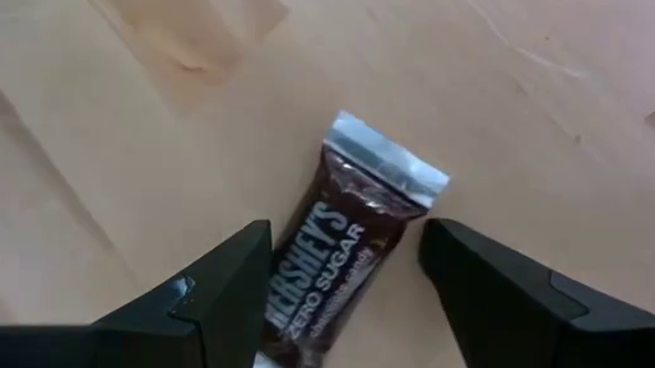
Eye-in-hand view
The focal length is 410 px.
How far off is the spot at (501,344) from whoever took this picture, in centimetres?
It's about 7.7 cm away.
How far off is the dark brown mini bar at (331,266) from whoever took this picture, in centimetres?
It's about 10.2 cm away.
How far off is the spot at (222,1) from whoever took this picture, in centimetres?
It's about 11.0 cm away.
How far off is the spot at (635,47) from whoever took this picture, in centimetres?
It's about 9.1 cm away.
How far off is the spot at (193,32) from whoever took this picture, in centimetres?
It's about 11.3 cm away.
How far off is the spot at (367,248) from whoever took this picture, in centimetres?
It's about 10.0 cm away.
